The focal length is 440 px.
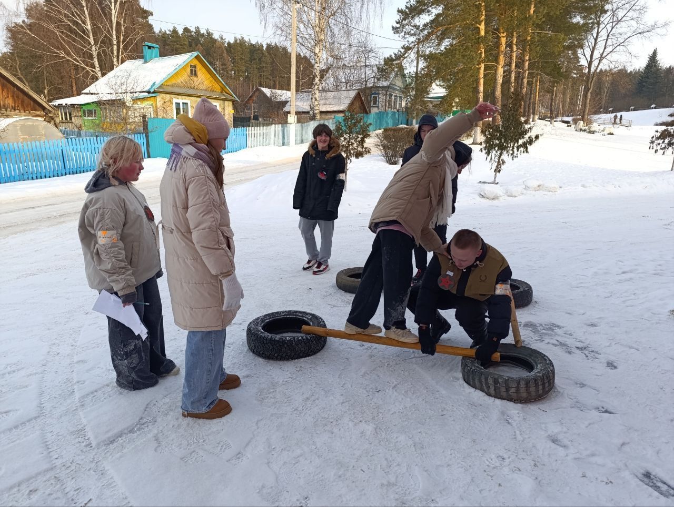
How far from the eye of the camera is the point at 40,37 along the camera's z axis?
29922 millimetres

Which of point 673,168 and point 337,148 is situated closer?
point 337,148

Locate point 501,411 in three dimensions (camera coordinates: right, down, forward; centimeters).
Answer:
(101, 97, 270)

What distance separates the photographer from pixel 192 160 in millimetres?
2256

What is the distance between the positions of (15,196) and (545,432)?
13.1 m

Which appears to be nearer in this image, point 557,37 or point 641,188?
point 641,188

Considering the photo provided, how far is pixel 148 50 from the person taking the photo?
29.8 m

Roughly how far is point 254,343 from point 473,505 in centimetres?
199

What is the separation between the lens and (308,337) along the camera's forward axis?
3436 millimetres

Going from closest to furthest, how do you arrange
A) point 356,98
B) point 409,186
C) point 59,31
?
point 409,186, point 59,31, point 356,98

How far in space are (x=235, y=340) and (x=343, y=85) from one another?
5177 centimetres

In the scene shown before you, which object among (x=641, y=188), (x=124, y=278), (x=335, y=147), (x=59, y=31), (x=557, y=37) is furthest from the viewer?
(x=59, y=31)

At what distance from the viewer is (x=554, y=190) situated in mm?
11625

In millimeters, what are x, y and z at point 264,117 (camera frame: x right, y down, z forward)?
(-7932, -14970, 48094)

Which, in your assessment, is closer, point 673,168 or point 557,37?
point 673,168

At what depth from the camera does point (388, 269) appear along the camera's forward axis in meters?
3.27

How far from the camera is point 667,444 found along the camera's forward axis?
7.91 feet

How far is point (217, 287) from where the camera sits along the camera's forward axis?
241 centimetres

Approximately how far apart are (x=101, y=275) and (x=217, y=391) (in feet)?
3.24

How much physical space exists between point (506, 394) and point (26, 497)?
2.64 m

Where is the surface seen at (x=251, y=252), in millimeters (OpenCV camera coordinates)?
(-1243, -19, 6418)

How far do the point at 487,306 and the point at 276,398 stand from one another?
165 centimetres

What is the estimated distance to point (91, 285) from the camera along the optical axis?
8.85 feet
